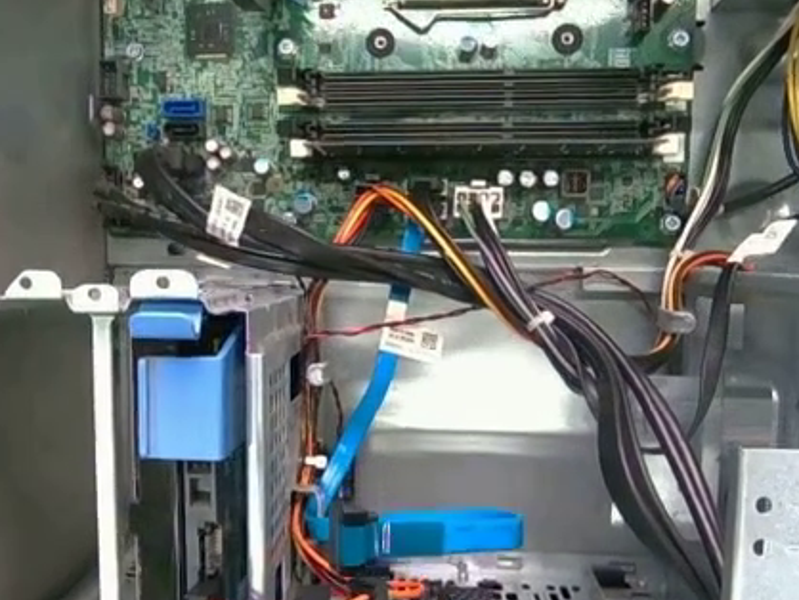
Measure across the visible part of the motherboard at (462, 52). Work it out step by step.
Real span ≈ 24.5 cm
Opposite edges: (104, 52), (694, 52)
Span in the image = 694 − 104 = 590 px
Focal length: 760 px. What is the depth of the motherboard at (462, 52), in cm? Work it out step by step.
Depth = focal length × real span ÷ span in the image = 760 × 24.5 ÷ 590 = 31.6 cm
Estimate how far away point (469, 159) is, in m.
0.31
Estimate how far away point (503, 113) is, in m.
0.31
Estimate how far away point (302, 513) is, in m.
0.26
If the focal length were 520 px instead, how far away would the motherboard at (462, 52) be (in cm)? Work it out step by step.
Depth = focal length × real span ÷ span in the image = 520 × 24.5 ÷ 590 = 21.6 cm
